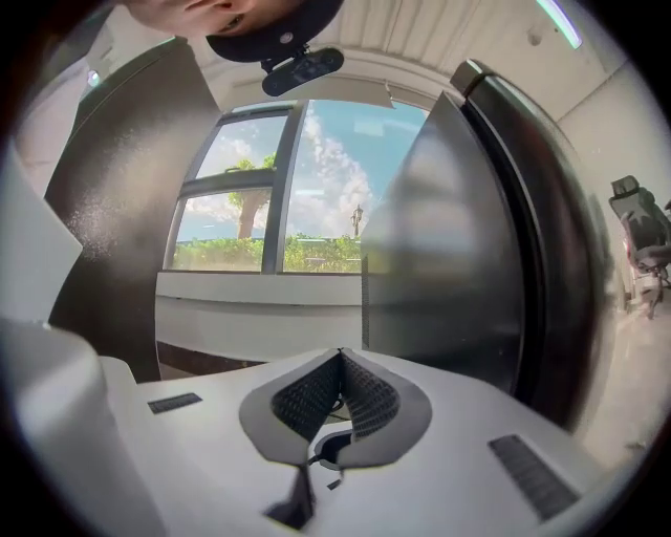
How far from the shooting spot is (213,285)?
452mm

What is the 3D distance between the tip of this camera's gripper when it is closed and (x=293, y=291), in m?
0.41

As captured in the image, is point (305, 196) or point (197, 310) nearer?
point (197, 310)

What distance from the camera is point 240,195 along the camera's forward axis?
2.846ft

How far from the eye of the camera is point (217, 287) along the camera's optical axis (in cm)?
45.4

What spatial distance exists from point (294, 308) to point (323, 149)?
1.15 meters

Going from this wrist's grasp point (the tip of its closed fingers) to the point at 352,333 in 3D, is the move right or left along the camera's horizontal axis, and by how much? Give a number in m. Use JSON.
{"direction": "right", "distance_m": 0.045}

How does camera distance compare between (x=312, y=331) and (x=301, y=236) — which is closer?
(x=312, y=331)

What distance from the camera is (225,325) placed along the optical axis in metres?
0.46

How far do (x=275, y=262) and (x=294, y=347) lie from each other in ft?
1.43

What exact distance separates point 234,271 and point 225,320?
0.43m

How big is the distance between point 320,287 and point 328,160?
0.97 metres

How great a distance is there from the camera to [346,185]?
982 millimetres

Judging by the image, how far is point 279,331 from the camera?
0.48 meters

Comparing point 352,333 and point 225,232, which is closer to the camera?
point 352,333

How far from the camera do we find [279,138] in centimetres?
93.1

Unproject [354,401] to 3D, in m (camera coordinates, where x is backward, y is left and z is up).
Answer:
(-0.086, -0.009, -0.085)

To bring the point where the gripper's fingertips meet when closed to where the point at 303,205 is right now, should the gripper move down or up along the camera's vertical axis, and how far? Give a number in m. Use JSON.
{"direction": "up", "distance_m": 0.458}

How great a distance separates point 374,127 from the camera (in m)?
1.12

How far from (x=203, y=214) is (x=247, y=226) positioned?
37.8 cm

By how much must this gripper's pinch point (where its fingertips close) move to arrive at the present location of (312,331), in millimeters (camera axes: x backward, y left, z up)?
(-392, 88, -149)

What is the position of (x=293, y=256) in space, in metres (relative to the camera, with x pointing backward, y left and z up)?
(-0.858, 0.271, 0.081)

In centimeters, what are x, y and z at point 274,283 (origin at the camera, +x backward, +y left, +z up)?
(-48.0, 21.5, -4.1)

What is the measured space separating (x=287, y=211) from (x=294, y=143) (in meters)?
0.52

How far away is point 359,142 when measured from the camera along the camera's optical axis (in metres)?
1.07
